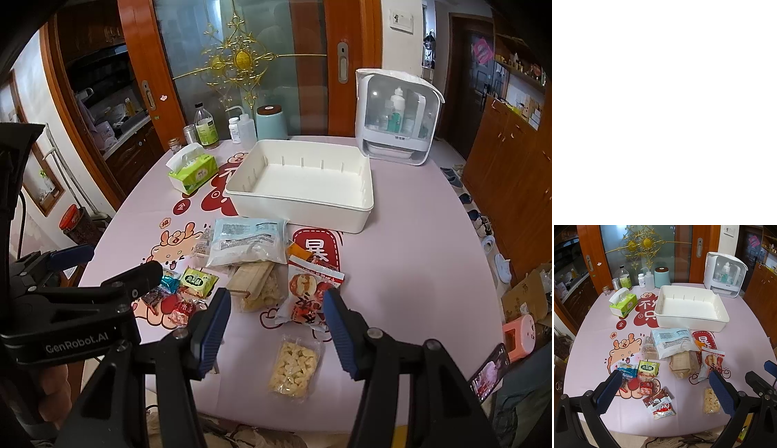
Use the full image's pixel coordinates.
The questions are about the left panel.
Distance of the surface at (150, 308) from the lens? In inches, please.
14.9 inches.
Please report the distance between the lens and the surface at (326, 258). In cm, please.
41.6 centimeters.
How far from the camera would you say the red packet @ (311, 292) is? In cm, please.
32.0 centimeters.
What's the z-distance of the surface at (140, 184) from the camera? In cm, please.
69.2 centimeters.
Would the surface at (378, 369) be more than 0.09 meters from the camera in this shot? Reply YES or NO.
NO.
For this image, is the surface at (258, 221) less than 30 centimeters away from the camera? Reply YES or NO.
NO.
